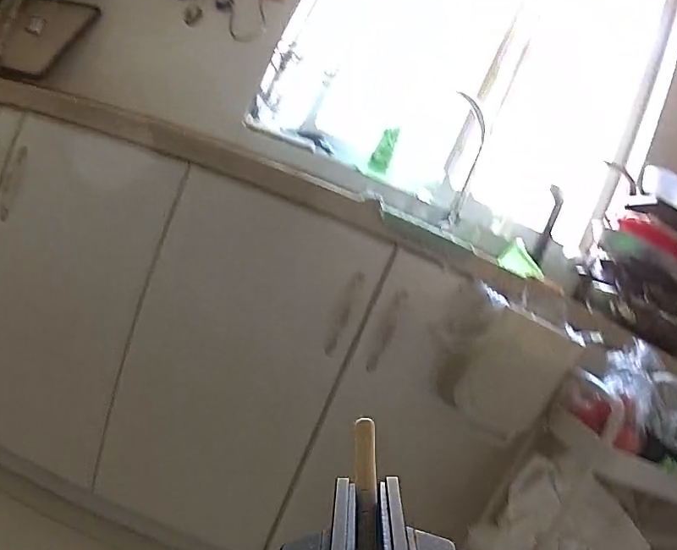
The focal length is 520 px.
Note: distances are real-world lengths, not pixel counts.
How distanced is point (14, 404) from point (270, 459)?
542 millimetres

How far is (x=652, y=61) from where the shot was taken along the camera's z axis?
1442mm

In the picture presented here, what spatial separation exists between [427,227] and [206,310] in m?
0.395

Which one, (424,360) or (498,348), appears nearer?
(498,348)

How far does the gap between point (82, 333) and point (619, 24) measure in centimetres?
179.7

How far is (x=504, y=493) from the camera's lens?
0.809 meters

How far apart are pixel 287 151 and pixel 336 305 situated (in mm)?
661

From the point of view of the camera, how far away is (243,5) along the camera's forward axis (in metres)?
1.328

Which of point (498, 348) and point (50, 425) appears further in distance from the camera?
point (50, 425)

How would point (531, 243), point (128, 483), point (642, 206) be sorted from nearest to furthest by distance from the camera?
point (128, 483)
point (642, 206)
point (531, 243)

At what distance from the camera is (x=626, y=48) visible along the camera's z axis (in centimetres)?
145.2

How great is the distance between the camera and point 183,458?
896 millimetres

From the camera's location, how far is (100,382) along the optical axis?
880mm

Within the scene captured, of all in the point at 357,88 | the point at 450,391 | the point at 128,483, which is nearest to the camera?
the point at 450,391

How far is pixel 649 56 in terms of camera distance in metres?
1.449

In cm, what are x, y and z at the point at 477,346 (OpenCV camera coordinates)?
(20.8, 10.4, 75.7)

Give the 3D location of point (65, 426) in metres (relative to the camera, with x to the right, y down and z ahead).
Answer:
(-0.539, 0.275, 0.892)

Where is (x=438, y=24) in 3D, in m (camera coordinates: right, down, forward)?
(0.290, -0.769, 1.438)

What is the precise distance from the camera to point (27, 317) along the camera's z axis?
86.6cm

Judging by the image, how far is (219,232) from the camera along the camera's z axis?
853 mm

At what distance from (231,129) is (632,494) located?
1259 mm

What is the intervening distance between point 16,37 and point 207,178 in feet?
3.081

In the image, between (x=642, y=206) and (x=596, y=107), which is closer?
(x=642, y=206)
